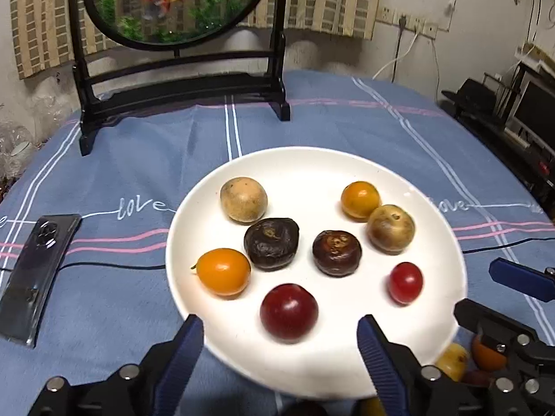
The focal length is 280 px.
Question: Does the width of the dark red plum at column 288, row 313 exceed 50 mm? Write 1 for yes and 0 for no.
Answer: 0

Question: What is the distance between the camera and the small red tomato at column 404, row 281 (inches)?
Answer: 7.6

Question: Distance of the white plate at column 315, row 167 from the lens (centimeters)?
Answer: 29.5

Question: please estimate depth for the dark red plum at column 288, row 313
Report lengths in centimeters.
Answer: 16.7

